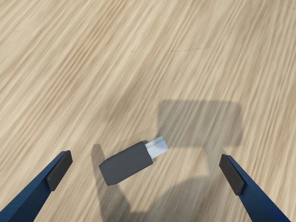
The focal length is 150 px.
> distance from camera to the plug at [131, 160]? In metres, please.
0.111 metres
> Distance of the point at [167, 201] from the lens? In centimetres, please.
11.9 centimetres
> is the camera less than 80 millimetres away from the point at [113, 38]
nope
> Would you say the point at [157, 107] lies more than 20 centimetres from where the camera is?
nope
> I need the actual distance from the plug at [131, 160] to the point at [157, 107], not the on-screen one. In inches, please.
1.9 inches
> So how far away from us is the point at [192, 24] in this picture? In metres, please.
0.153 metres
